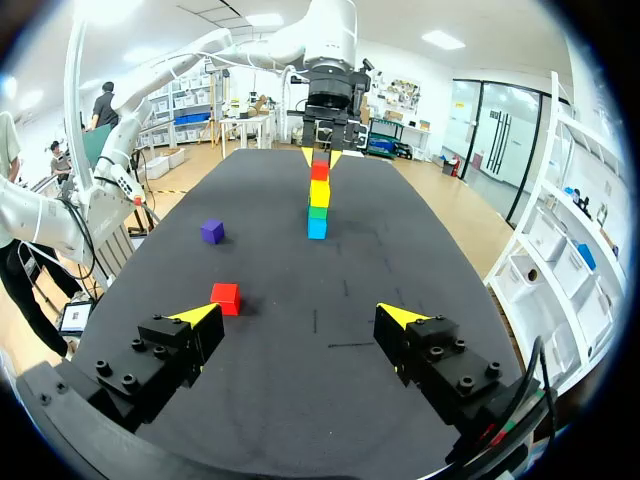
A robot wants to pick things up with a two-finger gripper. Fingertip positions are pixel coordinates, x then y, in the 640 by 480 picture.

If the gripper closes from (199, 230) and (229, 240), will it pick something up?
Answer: Yes

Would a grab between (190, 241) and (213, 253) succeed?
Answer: No

